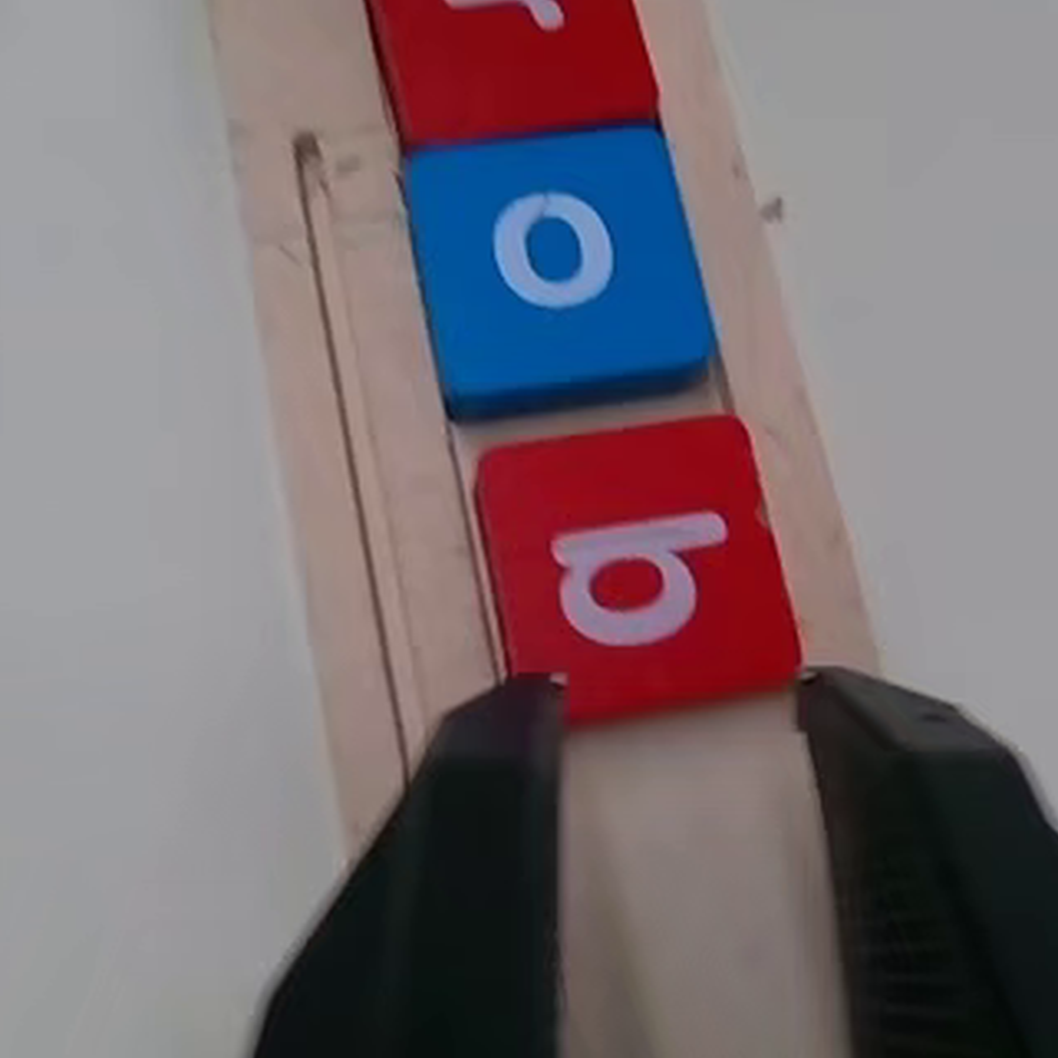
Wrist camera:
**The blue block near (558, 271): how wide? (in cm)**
2.9 centimeters

